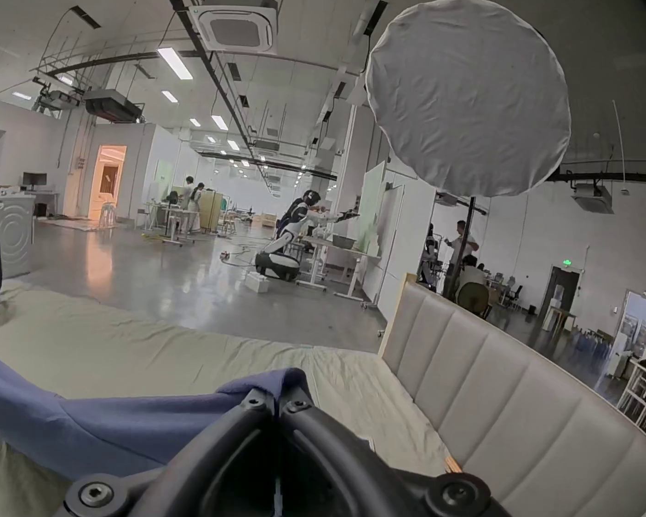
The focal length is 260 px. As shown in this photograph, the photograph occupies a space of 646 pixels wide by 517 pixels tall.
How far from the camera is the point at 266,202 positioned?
22.800ft

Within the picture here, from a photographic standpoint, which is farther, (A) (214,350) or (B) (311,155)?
(B) (311,155)

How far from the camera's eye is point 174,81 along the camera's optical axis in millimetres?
5283

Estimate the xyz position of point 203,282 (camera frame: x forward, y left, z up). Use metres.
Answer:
(3.031, 1.495, -0.295)

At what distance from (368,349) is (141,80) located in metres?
8.185

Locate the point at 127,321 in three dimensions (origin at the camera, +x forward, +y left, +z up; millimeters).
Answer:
(789, 748, -239)

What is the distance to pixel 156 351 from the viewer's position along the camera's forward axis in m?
0.687

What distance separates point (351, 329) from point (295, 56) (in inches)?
240.80

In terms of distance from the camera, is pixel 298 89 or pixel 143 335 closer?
pixel 143 335

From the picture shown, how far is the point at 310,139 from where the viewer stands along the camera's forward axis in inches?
299.98

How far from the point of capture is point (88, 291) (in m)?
1.769

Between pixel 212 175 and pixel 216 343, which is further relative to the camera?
pixel 212 175

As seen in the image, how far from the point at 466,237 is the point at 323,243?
268.6 cm

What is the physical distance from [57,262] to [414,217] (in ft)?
15.083

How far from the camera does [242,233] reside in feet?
21.854

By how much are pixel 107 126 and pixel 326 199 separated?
22.220 ft

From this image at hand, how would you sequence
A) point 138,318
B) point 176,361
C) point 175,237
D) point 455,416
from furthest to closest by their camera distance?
1. point 175,237
2. point 138,318
3. point 176,361
4. point 455,416

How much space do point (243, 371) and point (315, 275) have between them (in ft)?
11.910

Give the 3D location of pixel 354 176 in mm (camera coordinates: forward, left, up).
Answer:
(5877, -756, 1888)

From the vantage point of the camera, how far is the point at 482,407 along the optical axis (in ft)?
1.698

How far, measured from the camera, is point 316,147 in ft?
23.964

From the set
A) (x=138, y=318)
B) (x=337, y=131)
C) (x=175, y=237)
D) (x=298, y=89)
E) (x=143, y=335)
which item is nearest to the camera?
(x=143, y=335)

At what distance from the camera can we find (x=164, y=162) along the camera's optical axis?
6.243m
